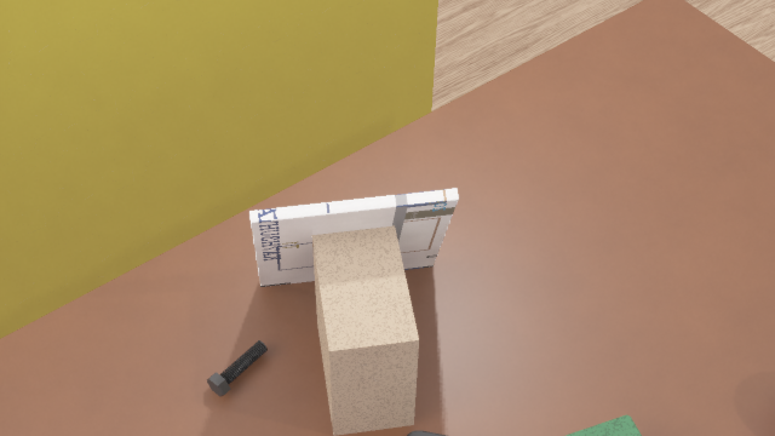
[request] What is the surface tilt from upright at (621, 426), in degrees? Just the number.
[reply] 90
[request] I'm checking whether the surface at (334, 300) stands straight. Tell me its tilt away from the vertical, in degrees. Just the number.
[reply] 90
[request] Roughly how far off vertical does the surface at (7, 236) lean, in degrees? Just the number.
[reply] 0
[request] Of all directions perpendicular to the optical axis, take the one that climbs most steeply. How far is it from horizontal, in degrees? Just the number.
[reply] 41
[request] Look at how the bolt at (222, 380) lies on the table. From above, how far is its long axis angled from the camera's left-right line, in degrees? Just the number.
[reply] 49
